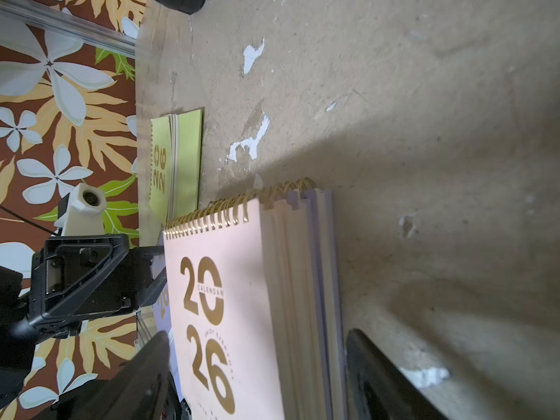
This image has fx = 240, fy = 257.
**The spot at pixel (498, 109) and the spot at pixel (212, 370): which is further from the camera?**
Of the spot at pixel (498, 109) and the spot at pixel (212, 370), the camera is farther from the spot at pixel (212, 370).

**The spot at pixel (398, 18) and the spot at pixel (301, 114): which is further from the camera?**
Of the spot at pixel (398, 18) and the spot at pixel (301, 114), the camera is farther from the spot at pixel (301, 114).

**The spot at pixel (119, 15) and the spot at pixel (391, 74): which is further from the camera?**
Of the spot at pixel (119, 15) and the spot at pixel (391, 74), the camera is farther from the spot at pixel (119, 15).

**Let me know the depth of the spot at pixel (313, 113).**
The depth of the spot at pixel (313, 113) is 14.3 cm.

